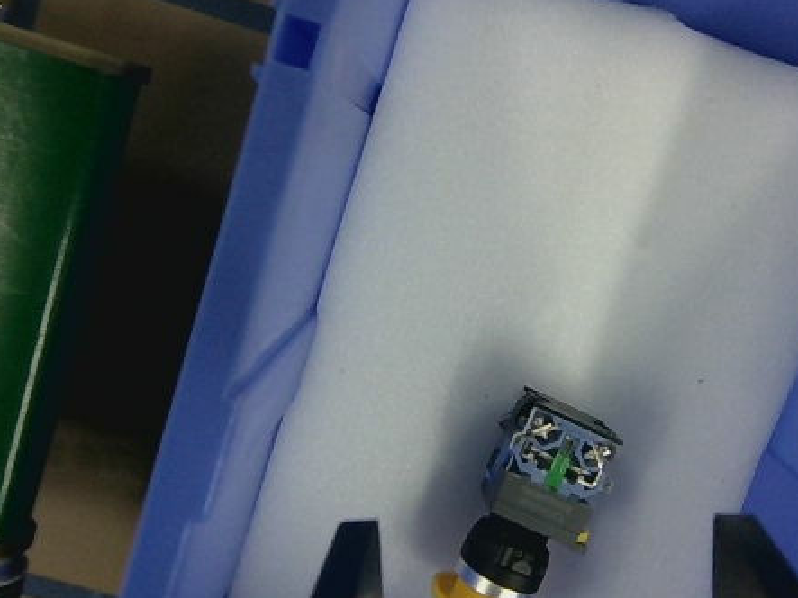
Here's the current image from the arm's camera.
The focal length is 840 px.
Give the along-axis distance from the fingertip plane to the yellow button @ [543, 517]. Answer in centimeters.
About 11.0 centimetres along the axis.
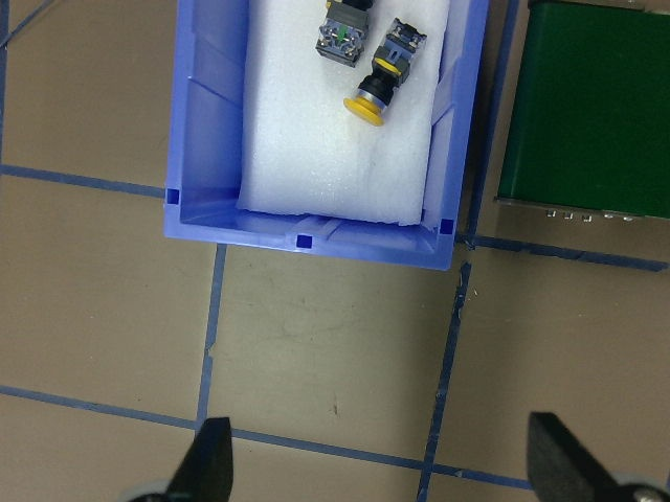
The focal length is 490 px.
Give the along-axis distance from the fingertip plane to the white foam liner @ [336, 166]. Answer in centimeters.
About 28.3 centimetres along the axis.
